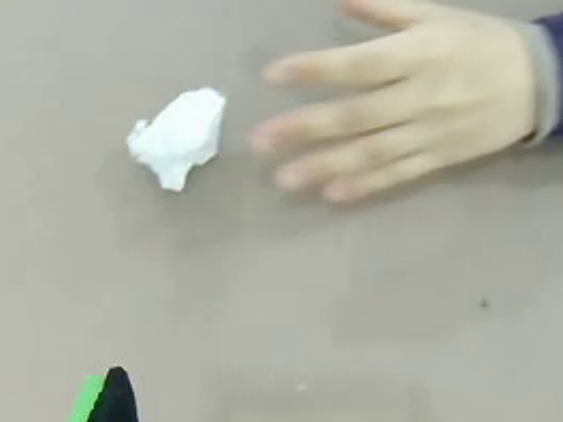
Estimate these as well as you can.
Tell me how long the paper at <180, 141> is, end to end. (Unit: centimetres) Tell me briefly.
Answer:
Probably 5.7 centimeters.
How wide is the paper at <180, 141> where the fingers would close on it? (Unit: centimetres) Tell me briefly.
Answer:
About 3.9 centimeters, judging by the image.
